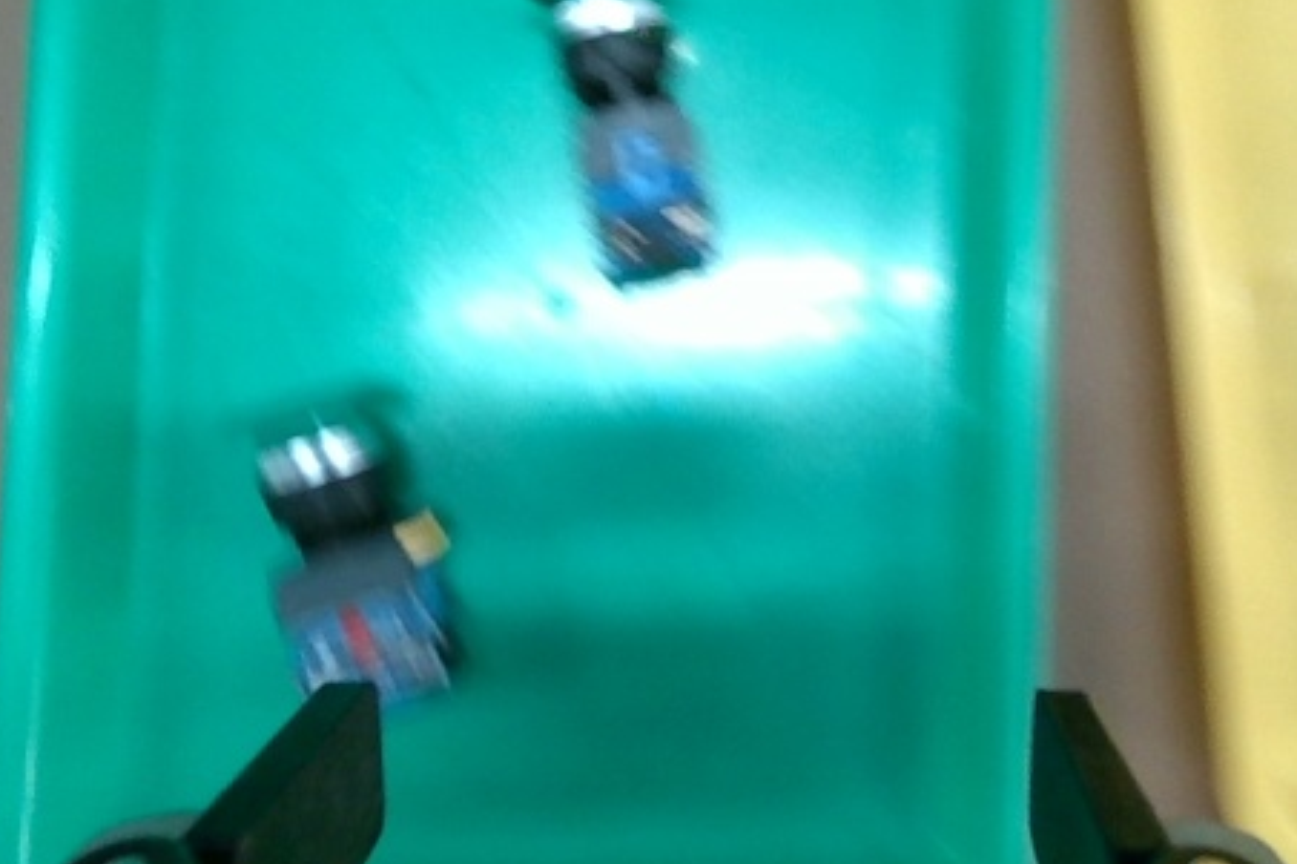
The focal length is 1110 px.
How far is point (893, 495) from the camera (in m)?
0.304
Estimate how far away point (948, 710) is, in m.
0.300
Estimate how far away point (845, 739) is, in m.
0.299
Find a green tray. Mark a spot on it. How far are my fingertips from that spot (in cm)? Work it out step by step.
Where the fingertips would meet: pixel (717, 719), depth: about 16.4 cm
Green tray: pixel (736, 495), depth: about 30.0 cm
Ahead = object depth - fingertip depth = 30.0 - 16.4 = 13.6 cm
Right of the fingertips: about -0.4 cm
Down from the fingertips: about -1.1 cm
Distance = sqrt(ahead^2 + right^2 + down^2) = sqrt(13.6^2 + (-0.4)^2 + (-1.1)^2) = 13.7 cm
